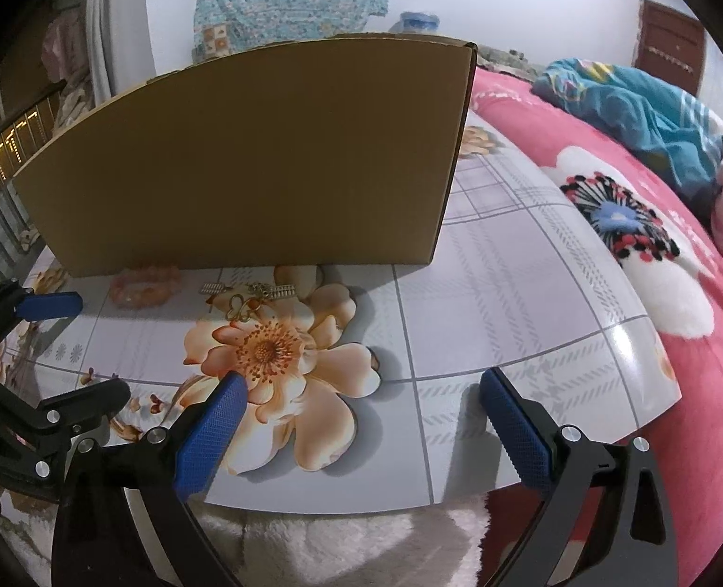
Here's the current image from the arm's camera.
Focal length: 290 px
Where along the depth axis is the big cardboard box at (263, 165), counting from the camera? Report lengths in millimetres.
103 mm
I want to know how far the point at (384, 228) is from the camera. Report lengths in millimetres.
134 mm
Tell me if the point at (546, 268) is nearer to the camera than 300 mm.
yes
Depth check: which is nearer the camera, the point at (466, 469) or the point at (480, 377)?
the point at (466, 469)
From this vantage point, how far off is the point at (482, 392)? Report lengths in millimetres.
105 mm
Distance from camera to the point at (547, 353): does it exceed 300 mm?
no
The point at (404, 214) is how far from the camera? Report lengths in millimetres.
126 mm
